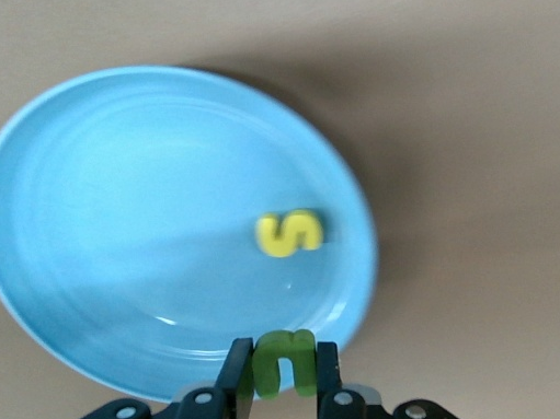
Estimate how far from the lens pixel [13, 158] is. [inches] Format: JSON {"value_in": 8.0}
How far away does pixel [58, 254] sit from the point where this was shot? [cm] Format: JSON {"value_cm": 23.4}
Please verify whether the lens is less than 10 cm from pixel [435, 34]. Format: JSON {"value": false}
